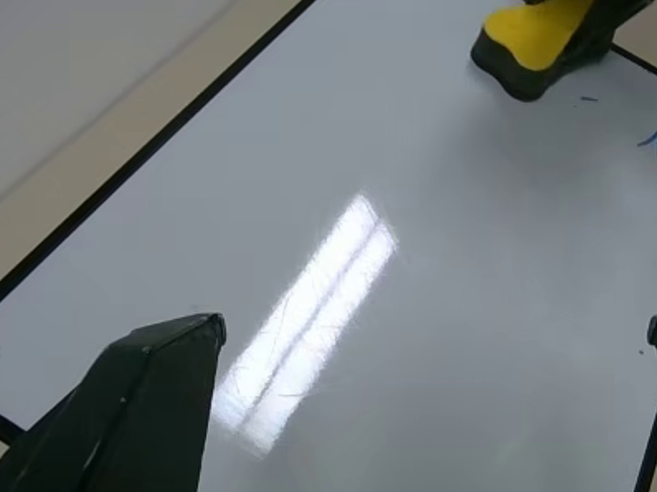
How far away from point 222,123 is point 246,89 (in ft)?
0.07

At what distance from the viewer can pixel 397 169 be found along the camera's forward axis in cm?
24.5

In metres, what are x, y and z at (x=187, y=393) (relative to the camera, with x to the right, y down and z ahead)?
(-0.019, 0.020, 0.088)

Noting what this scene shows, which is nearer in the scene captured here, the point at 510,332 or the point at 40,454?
the point at 40,454

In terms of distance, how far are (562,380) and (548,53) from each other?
13.5 centimetres

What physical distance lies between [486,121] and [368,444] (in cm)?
14.8

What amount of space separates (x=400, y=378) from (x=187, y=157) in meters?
0.10

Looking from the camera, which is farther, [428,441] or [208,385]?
[428,441]

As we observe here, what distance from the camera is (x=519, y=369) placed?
8.31 inches

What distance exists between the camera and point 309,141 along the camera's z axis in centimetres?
24.0

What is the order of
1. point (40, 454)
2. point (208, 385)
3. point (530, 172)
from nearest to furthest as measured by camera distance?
1. point (40, 454)
2. point (208, 385)
3. point (530, 172)

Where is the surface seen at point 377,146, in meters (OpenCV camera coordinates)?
(0.019, -0.038, 0.249)

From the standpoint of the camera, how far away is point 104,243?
0.661ft

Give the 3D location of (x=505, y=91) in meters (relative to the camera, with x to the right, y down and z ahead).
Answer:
(0.077, -0.067, 0.282)

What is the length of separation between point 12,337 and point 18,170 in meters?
0.40

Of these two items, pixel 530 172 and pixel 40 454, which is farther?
pixel 530 172

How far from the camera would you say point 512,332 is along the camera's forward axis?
0.716ft

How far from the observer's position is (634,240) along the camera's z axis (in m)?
0.26

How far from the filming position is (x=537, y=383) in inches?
8.23

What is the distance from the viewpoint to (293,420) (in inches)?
7.40

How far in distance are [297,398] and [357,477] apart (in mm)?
29

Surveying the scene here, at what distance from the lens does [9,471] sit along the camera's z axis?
64 mm

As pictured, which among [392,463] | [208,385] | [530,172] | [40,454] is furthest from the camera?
[530,172]
